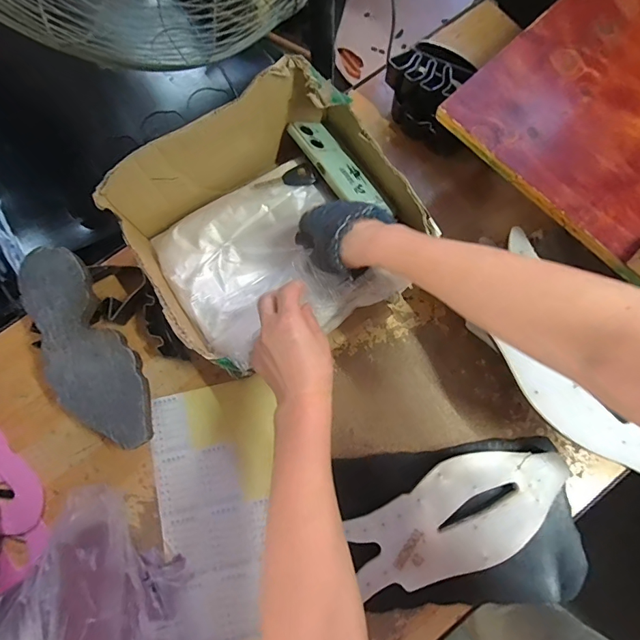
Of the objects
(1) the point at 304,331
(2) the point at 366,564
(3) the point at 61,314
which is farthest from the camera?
(3) the point at 61,314

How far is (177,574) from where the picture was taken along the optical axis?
0.453 meters

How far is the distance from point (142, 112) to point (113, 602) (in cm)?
95.2

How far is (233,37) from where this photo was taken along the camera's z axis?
24.64 inches

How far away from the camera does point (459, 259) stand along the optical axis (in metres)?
0.317

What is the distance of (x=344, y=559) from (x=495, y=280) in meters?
0.229

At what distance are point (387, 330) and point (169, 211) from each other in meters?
0.318

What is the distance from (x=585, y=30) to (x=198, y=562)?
0.702 meters

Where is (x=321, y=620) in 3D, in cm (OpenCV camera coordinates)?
(0.1, 18.8, 25.6)

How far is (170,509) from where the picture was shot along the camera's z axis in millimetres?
482

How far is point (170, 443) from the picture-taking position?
1.627ft

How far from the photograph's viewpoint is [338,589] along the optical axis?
27.3cm

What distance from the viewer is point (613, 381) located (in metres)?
0.256

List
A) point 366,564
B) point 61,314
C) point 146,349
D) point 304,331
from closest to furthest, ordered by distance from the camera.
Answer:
point 304,331, point 366,564, point 61,314, point 146,349

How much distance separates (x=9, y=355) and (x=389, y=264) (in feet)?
1.723

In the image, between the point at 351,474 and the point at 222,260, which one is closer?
the point at 222,260

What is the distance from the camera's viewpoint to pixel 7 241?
32.33 inches

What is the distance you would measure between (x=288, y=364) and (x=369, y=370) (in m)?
0.175

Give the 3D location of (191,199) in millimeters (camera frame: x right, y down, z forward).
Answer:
(-168, -157, 532)

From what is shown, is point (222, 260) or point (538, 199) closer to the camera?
point (538, 199)

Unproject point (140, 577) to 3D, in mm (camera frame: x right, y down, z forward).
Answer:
(-193, 277, 439)

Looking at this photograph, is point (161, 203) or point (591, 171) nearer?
point (591, 171)

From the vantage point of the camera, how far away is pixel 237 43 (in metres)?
0.636
